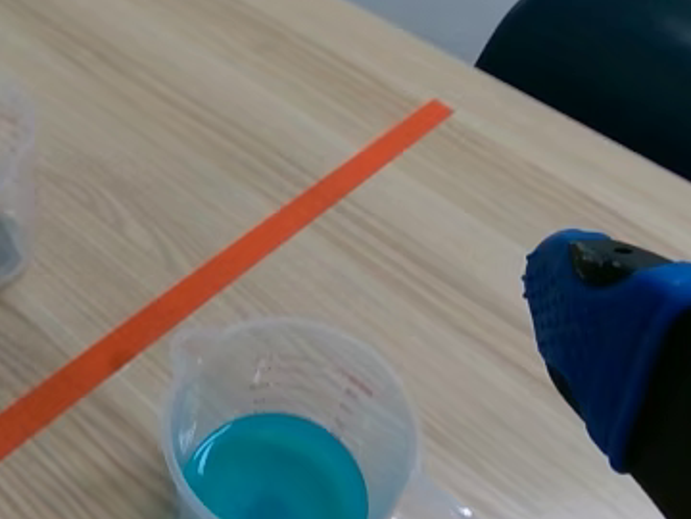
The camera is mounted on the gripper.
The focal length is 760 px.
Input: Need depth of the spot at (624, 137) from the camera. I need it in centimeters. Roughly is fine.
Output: 60
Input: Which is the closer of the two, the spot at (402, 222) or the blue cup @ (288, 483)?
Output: blue cup @ (288, 483)
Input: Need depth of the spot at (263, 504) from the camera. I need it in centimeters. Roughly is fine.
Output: 32
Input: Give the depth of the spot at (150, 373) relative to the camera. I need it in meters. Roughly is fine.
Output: 0.37
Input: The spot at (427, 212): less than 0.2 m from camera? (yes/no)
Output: no
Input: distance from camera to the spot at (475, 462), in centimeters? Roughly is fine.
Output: 37
